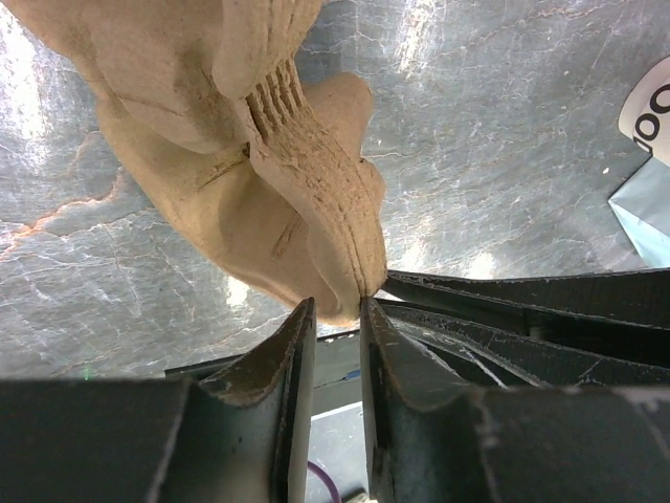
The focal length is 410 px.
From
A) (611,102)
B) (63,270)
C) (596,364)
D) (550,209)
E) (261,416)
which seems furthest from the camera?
(550,209)

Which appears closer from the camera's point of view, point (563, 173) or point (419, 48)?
point (419, 48)

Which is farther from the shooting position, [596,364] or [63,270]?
[63,270]

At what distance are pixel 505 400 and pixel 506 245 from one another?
0.351 metres

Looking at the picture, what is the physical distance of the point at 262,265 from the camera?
6.65 inches

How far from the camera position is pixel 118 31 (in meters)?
0.101

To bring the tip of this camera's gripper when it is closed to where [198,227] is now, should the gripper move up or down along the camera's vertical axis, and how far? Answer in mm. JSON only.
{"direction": "up", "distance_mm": 29}

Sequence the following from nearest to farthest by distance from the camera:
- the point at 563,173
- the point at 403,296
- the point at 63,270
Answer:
1. the point at 403,296
2. the point at 63,270
3. the point at 563,173

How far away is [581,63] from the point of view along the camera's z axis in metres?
0.253

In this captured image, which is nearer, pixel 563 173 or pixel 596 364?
pixel 596 364

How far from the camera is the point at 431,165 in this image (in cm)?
25.4

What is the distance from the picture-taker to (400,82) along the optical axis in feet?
0.678

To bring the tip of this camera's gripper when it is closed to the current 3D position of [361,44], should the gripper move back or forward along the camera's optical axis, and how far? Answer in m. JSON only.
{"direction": "forward", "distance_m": 0.036}

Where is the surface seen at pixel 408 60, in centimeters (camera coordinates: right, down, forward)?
(3.3, -9.5, 20.1)

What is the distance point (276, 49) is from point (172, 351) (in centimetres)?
22.2

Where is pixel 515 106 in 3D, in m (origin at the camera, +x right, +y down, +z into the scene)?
(0.108, -0.091, 0.252)

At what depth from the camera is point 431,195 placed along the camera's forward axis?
27.3cm

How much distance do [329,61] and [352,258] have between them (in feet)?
0.334

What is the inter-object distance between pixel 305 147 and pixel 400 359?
6.4 centimetres

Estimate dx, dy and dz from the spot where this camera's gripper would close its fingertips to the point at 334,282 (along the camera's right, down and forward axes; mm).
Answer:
(-1, -8, -7)

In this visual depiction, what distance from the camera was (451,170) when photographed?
26.5 centimetres

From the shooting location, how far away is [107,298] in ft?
0.707

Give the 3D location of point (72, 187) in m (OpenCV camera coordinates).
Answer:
(-0.113, -0.028, 0.172)

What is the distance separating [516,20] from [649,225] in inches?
9.74

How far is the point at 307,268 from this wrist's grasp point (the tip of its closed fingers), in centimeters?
2.1

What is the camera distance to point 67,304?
20.8cm

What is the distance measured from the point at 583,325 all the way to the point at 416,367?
6.4 cm
